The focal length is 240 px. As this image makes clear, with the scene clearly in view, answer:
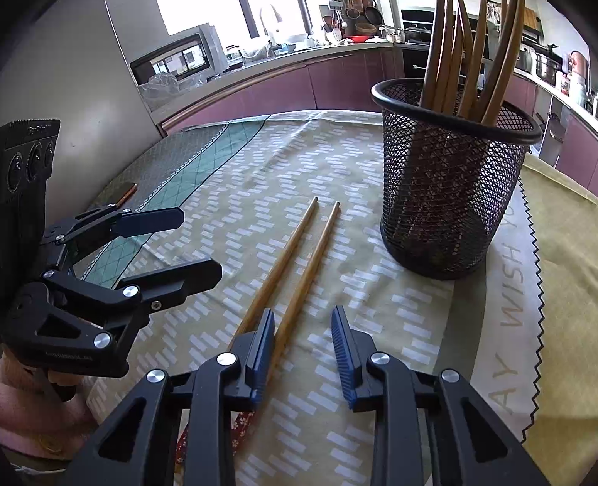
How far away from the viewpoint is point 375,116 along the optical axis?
0.844 feet

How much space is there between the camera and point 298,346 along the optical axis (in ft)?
0.391

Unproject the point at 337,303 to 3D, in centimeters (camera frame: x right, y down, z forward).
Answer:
(2.2, 3.4, 13.1)

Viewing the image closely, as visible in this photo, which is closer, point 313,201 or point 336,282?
point 336,282

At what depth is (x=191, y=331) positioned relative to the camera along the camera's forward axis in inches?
5.43

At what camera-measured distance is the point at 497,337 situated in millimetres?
89

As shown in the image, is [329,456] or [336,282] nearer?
[329,456]

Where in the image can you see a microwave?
(173, 59)

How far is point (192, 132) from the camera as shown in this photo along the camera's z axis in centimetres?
41.5

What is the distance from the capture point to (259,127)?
323 millimetres

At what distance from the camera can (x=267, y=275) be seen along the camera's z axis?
0.151m

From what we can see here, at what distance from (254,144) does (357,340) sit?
28.5 cm

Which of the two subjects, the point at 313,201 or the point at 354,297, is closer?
the point at 354,297

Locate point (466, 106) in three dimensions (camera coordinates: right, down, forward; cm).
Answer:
(9.0, -7.6, 8.9)

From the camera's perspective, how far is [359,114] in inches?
10.57

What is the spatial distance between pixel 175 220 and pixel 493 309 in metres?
0.230

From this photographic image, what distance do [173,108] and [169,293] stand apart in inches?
25.95

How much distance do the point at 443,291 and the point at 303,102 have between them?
1.063 meters
